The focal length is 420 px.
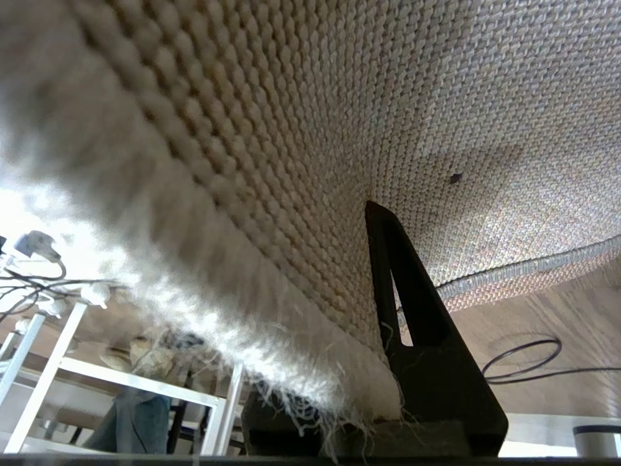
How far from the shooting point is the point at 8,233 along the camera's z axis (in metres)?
0.588

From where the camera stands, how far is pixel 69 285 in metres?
0.848

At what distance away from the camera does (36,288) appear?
840mm

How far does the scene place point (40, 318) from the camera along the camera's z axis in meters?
0.951
